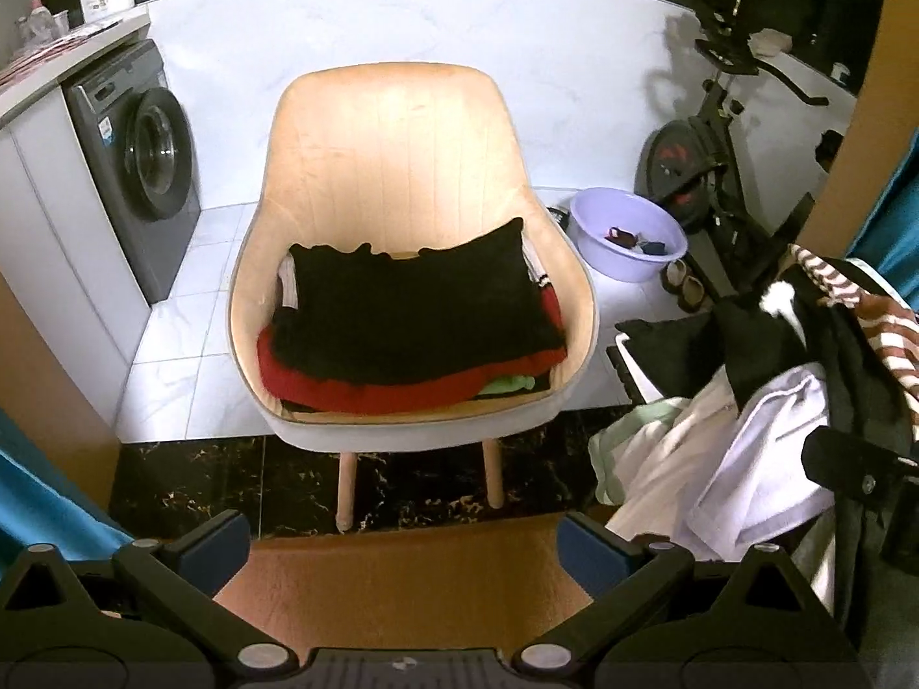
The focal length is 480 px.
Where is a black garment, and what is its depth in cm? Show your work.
Position in the image: (372, 318)
Endpoints: (273, 324), (539, 291)
Apparent span = √((539 − 273)² + (324 − 291)²) = 268 px
True span ≈ 39.6 cm
Depth = focal length × true span / apparent span = 480 × 39.6 / 268 = 70.9 cm
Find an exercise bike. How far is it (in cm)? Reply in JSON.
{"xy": [693, 178], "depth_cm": 148.3}
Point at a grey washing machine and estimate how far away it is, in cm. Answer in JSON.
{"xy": [130, 125], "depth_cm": 113.3}
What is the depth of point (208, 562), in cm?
10.8
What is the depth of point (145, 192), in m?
1.256
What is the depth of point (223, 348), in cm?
132.7
